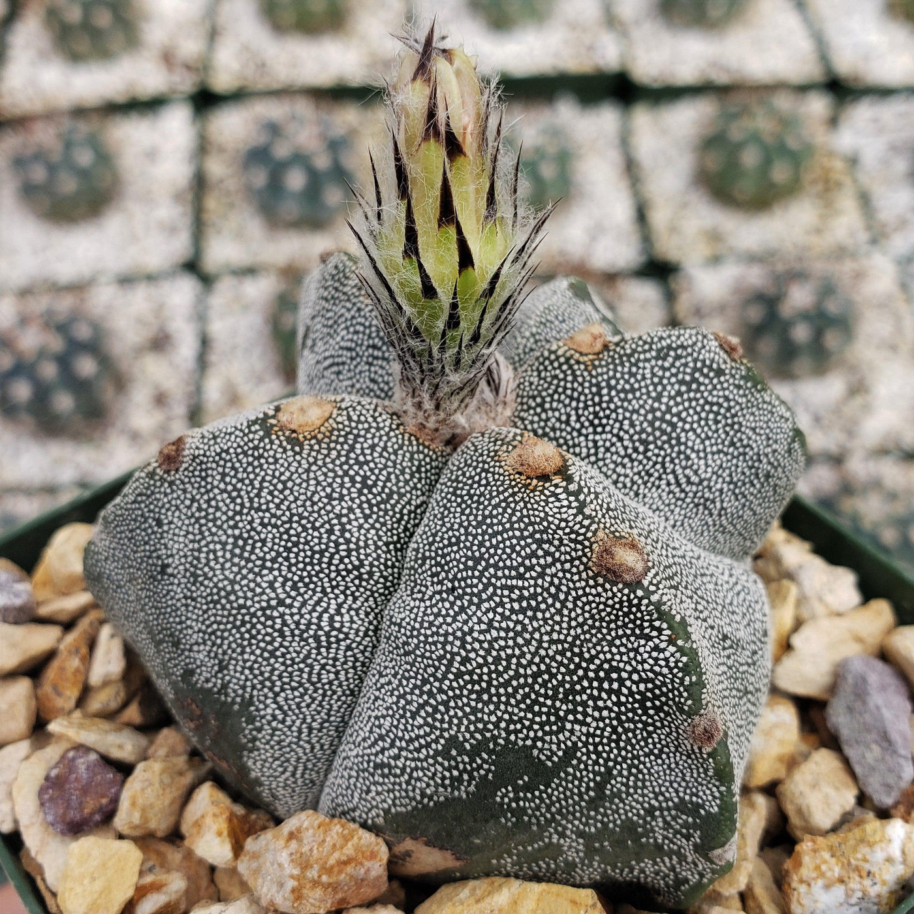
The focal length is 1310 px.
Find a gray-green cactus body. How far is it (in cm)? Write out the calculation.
Location: (264, 580)
Opposite edges: (220, 770), (308, 400)
Span in the image = √((308 − 220)² + (770 − 400)²) = 380 px
Actual span ≈ 3.4 cm
Depth = focal length × actual span / span in the image = 1310 × 3.4 / 380 = 11.7 cm
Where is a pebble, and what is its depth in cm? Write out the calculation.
Location: (34, 818)
Opposite edges: (33, 752), (55, 891)
Span in the image = √((55 − 33)² + (891 − 752)²) = 141 px
Actual span ≈ 1.4 cm
Depth = focal length × actual span / span in the image = 1310 × 1.4 / 141 = 13.0 cm
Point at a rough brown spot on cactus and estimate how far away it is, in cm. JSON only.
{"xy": [420, 857], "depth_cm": 11.7}
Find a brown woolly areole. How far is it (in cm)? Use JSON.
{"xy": [303, 415], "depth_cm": 11.7}
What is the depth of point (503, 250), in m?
0.101
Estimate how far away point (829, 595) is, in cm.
15.0
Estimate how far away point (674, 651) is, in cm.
10.5
